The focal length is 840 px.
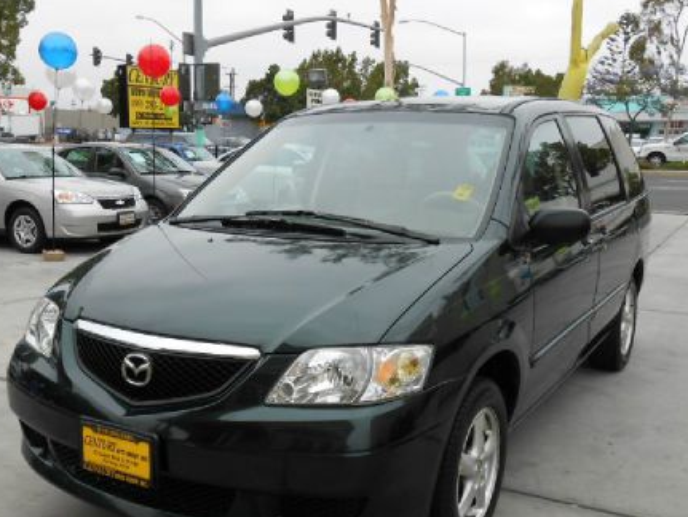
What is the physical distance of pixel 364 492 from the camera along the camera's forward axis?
2.46 metres

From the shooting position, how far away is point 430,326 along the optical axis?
107 inches

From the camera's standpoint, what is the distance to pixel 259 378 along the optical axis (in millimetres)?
2519

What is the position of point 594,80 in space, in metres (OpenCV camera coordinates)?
(13.16, -9.33, 45.62)

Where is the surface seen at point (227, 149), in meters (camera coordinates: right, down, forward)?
(-5.57, -5.20, 40.47)

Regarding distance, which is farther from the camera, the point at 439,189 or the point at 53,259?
the point at 53,259

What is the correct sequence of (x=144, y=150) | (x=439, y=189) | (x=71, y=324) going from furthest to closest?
(x=144, y=150) > (x=439, y=189) > (x=71, y=324)

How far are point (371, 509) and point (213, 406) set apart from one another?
567 millimetres

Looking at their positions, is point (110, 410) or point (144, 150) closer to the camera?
point (110, 410)

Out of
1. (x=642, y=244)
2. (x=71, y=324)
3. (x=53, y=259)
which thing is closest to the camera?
(x=71, y=324)

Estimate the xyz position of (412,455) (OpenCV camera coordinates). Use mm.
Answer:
(210, 602, 2562)

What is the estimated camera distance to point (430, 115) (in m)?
4.02

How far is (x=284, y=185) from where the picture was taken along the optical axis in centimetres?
397

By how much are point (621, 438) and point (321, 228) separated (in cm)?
206

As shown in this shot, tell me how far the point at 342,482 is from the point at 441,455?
41 centimetres

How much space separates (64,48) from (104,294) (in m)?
9.89

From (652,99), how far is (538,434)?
45.6m

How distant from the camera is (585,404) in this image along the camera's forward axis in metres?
4.91

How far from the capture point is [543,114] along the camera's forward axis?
4181mm

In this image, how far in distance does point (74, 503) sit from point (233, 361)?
1.33m

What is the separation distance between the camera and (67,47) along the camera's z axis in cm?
1195

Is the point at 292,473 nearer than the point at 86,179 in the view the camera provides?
Yes

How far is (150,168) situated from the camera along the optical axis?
13.7 metres
